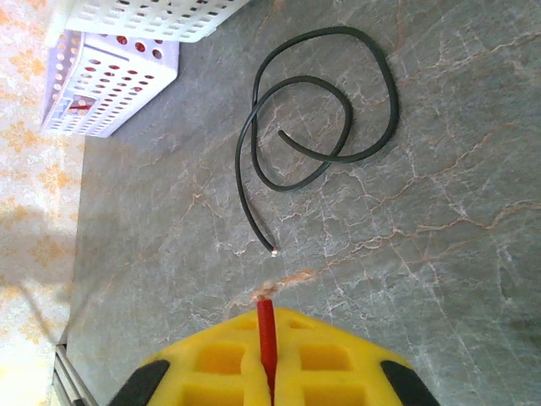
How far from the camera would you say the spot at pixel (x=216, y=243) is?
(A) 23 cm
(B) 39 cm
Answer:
A
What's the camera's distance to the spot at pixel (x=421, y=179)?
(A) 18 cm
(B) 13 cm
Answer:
B
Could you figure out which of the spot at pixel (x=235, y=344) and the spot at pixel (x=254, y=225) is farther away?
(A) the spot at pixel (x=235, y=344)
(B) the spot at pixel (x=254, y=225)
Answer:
B
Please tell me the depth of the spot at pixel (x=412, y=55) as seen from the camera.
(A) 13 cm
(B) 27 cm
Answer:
A
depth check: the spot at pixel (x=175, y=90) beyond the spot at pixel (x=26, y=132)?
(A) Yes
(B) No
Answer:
B
